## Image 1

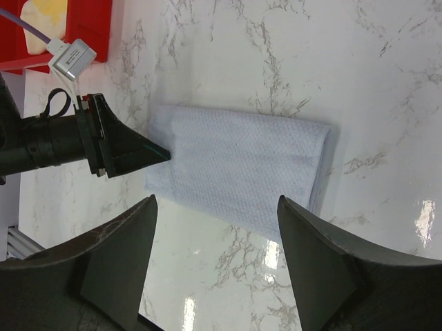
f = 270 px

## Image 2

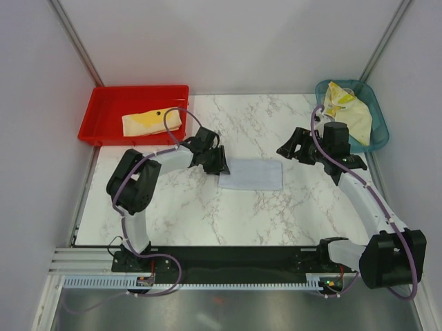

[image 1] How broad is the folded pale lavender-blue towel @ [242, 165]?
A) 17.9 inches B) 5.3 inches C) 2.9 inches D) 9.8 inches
B

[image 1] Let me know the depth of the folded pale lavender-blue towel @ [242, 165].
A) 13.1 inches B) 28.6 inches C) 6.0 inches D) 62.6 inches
A

